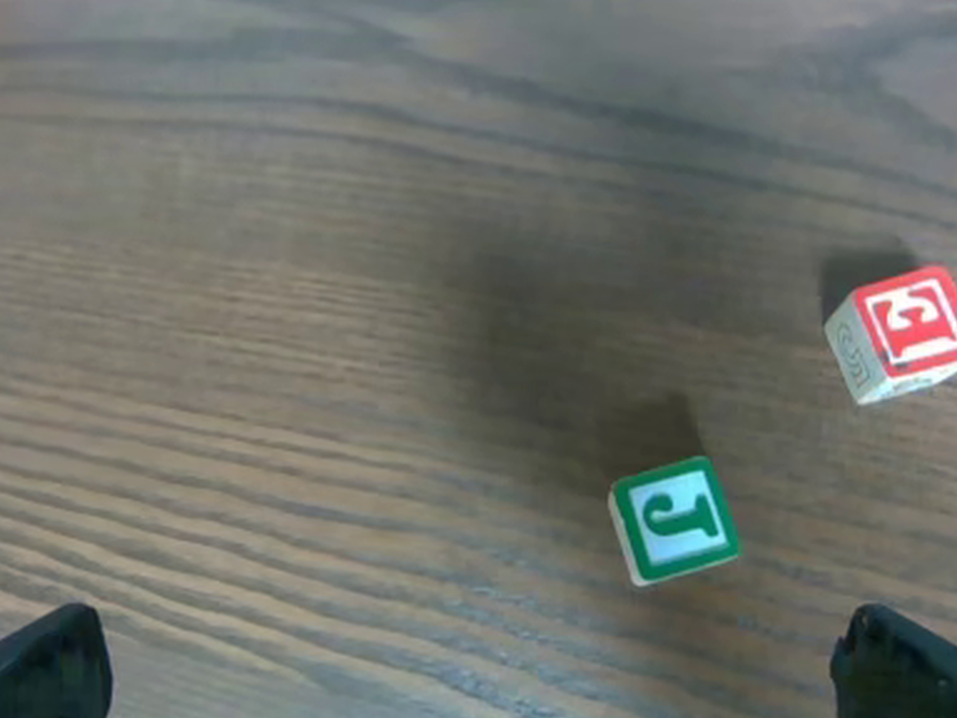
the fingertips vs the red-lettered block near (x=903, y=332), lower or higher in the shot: Lower
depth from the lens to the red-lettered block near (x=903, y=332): 9.4 inches
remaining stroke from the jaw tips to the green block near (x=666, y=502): 4.8 inches
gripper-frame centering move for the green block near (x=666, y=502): Right 2.3 inches, then down 2.6 inches
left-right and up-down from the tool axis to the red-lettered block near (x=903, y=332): Right 5.2 inches, then down 0.9 inches
